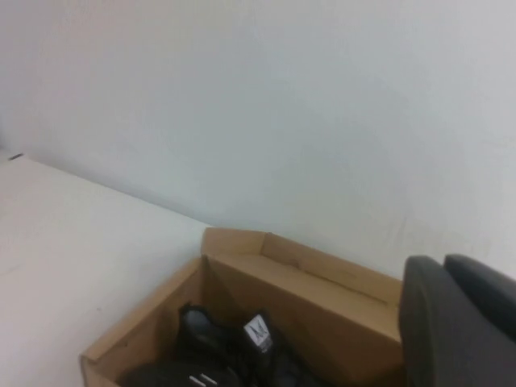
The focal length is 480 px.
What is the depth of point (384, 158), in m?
0.691
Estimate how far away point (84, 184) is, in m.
1.079
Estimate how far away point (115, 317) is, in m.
0.741
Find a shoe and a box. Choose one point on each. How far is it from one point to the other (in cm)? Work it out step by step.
Shoe: at (164, 374), depth ≈ 55.9 cm
Box: at (334, 306), depth ≈ 59.9 cm
Difference in the image plane ≈ 21.3 cm
Depth difference = 59.9 − 55.9 = 4.0 cm
Total distance = √(difference in the image plane² + depth difference²) = √(21.3² + 4.0²) = 21.7 cm
